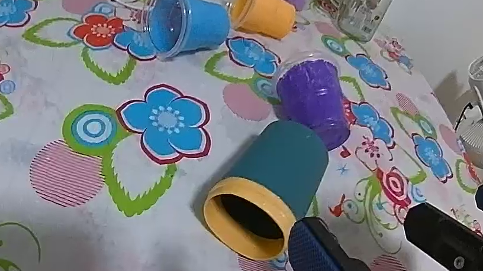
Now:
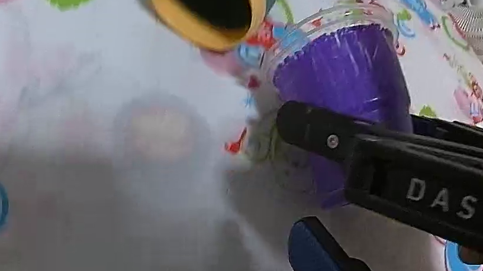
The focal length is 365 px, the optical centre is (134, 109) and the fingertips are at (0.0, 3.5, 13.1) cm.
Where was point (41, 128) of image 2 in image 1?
out of view
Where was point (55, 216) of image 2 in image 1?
out of view
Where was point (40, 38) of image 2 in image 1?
[110, 246]
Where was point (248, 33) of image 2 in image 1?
[279, 252]
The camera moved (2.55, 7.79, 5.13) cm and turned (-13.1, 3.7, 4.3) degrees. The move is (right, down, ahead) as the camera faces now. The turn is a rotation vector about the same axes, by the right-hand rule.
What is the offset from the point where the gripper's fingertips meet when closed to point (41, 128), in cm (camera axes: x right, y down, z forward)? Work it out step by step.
In image 1: out of view, so can't triangulate
Estimated depth ≈ 16.3 cm
Right of the camera ≈ -4.3 cm
Down from the camera ≈ 0.9 cm
From the fingertips = (right, down, depth) - fingertips = (-4.3, 0.9, 16.3) - (0.0, 3.5, 13.1) = (-4.3, -2.6, 3.2) cm
If I closed now, would that point be between the fingertips? no
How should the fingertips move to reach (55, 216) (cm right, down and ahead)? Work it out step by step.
In image 1: out of view, so can't triangulate
Estimated depth ≈ 14.1 cm
Right of the camera ≈ -3.2 cm
Down from the camera ≈ 4.4 cm
From the fingertips = (right, down, depth) - fingertips = (-3.2, 4.4, 14.1) - (0.0, 3.5, 13.1) = (-3.2, 0.9, 1.0) cm
If I closed now, would that point be between the fingertips? maybe
